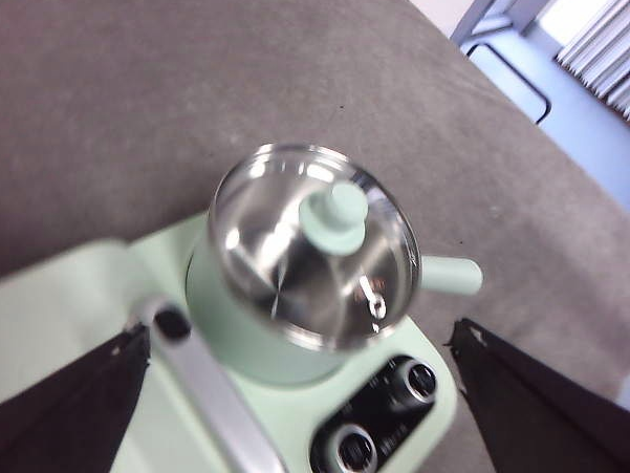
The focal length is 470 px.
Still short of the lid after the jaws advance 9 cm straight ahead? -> yes
